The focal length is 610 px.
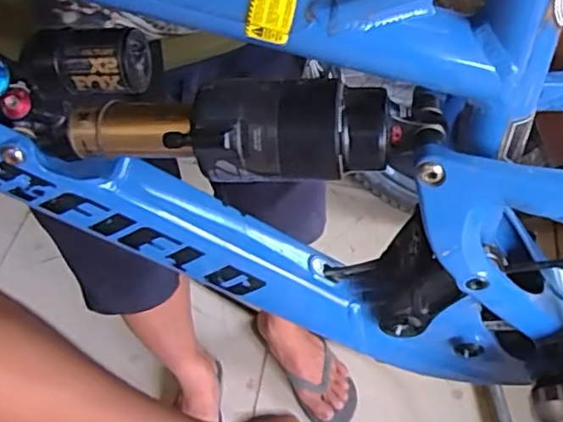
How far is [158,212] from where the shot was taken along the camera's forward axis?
388 millimetres

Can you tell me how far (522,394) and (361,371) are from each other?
298 millimetres

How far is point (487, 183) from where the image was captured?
29.9 centimetres

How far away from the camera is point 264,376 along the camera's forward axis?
1182 mm

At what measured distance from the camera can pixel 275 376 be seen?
117.8 centimetres

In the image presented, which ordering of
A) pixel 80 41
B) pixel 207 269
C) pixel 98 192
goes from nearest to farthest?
pixel 80 41
pixel 98 192
pixel 207 269

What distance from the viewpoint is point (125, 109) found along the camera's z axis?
35.0cm

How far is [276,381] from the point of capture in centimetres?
117.1

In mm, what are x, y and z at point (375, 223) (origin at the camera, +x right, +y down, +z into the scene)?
(223, 29, 1426)

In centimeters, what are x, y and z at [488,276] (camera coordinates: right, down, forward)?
(12.2, 3.9, 35.1)

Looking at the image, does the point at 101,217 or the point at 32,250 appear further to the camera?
the point at 32,250

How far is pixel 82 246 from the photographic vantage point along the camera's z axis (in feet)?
2.542

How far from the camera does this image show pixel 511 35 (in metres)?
0.258

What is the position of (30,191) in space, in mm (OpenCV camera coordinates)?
(-146, -12, 367)

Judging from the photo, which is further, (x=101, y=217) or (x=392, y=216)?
(x=392, y=216)

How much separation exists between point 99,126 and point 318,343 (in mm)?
906

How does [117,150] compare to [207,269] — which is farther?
[207,269]

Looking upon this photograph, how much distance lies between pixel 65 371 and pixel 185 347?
2.102 ft

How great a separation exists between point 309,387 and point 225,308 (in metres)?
0.242

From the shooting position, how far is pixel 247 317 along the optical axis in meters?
1.247

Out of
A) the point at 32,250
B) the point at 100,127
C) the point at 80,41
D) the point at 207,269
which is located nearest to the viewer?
the point at 80,41

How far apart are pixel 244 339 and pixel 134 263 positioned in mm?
474

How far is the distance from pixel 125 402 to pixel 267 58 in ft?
1.212
